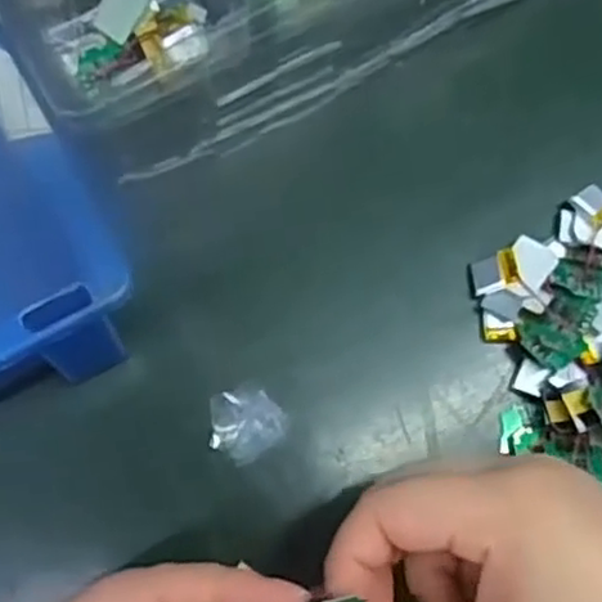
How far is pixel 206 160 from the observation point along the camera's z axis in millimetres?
325

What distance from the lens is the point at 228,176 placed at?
0.329 meters

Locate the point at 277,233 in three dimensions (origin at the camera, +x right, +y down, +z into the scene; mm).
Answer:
(-10, -25, 334)

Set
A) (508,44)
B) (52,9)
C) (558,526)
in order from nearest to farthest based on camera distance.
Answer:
(558,526), (52,9), (508,44)

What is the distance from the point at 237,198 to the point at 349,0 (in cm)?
7.8

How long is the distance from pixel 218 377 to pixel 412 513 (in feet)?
0.360

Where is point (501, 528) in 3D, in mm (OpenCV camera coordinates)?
(55, 63, 230)

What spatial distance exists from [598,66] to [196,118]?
0.594 ft

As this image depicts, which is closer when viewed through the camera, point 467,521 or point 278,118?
point 467,521

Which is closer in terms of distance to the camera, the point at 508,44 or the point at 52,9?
the point at 52,9

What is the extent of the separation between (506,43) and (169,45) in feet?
0.488

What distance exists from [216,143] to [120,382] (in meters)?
0.098

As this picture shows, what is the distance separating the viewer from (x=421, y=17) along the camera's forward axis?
33.1 centimetres

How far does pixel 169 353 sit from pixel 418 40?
0.152 m

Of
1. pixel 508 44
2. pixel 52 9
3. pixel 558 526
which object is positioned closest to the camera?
pixel 558 526

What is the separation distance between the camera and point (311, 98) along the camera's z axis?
1.097ft

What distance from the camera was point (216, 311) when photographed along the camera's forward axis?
12.76 inches

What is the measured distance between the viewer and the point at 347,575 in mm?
242

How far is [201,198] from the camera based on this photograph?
324 mm

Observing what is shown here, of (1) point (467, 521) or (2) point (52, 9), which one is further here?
(2) point (52, 9)

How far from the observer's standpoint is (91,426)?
32.4 cm

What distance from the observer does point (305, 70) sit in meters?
0.324

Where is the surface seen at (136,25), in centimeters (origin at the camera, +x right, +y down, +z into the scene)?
(-5.8, -9.4, 30.8)
